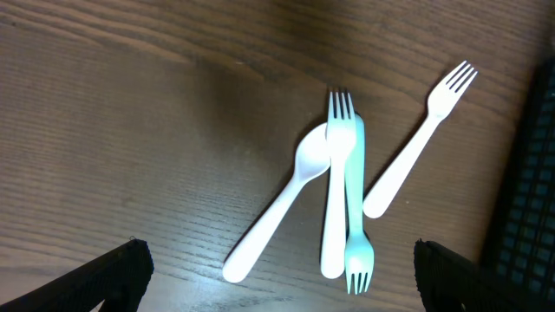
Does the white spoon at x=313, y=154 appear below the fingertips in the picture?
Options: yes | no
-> no
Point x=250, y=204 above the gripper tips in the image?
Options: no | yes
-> yes
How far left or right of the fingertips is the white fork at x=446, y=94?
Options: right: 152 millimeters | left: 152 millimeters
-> right: 152 millimeters
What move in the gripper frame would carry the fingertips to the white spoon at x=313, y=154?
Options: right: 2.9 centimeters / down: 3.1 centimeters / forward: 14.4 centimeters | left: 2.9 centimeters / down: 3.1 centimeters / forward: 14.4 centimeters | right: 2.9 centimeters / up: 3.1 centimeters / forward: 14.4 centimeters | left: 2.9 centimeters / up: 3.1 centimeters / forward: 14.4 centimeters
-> right: 2.9 centimeters / down: 3.1 centimeters / forward: 14.4 centimeters
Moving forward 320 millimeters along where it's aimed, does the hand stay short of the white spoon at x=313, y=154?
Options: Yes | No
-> No
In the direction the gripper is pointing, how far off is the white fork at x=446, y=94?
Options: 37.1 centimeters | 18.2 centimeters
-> 18.2 centimeters
